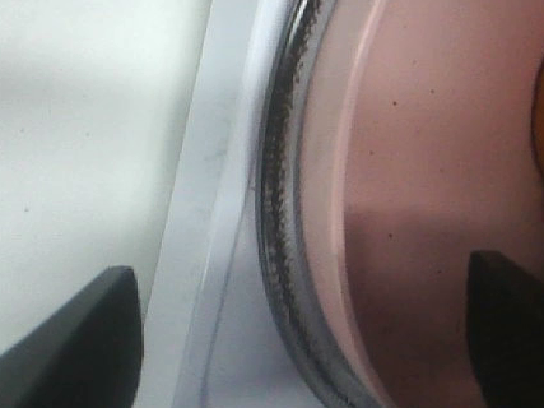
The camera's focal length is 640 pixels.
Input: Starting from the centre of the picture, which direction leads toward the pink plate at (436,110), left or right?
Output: Right.
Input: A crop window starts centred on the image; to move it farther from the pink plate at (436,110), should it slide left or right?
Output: Left.
